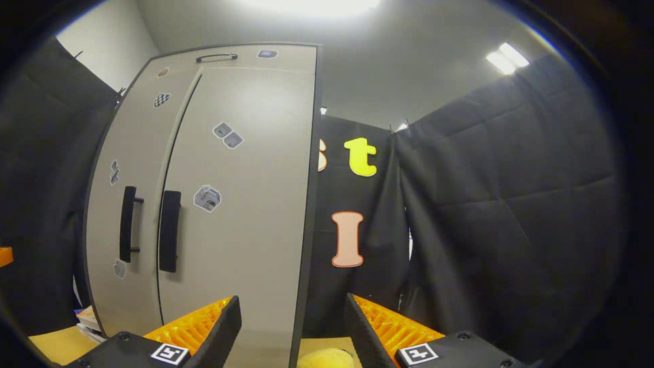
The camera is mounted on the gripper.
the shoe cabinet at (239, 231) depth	32.7 centimetres
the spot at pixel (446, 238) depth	81.3 centimetres
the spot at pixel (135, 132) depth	33.6 centimetres
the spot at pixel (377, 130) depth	133.4 centimetres
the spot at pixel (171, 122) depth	35.9 centimetres
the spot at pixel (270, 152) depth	37.2 centimetres
